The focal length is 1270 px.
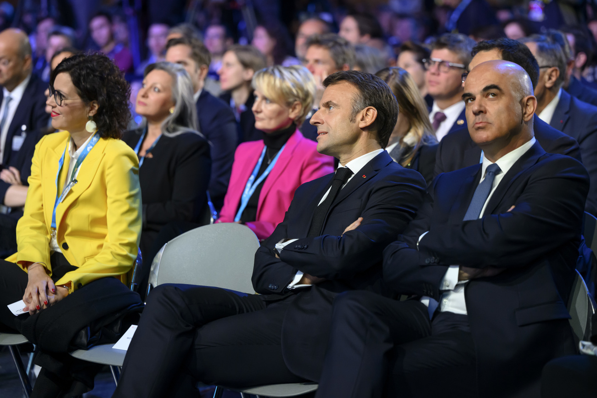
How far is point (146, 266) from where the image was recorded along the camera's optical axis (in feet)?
23.0

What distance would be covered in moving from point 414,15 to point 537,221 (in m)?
13.1

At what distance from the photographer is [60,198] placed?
19.1 feet

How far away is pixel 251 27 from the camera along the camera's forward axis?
655 inches

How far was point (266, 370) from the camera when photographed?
4473 mm

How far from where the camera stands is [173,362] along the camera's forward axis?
15.0 feet

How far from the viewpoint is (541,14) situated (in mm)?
15562

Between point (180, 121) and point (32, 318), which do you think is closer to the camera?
point (32, 318)

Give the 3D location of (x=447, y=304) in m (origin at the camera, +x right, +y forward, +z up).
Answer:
(0.54, 4.54, -0.38)

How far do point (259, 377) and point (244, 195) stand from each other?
316 cm

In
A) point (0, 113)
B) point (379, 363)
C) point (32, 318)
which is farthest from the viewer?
point (0, 113)

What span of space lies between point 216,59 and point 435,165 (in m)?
8.74

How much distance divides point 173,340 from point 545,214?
1405 millimetres

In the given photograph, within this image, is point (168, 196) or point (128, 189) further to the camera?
point (168, 196)

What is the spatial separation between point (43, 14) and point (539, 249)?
14.7 m

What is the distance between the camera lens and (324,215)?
511cm

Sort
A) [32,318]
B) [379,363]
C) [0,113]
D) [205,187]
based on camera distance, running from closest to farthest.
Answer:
[379,363] < [32,318] < [205,187] < [0,113]

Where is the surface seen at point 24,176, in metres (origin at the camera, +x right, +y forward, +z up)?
(-1.81, 8.38, 0.15)

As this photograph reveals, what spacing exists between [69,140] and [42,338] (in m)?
1.41

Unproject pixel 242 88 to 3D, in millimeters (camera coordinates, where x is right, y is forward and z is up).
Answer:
(-502, 11391, 991)

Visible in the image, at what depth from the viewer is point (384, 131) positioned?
545 centimetres

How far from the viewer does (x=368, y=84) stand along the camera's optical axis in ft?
17.7

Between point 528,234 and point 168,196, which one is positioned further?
point 168,196
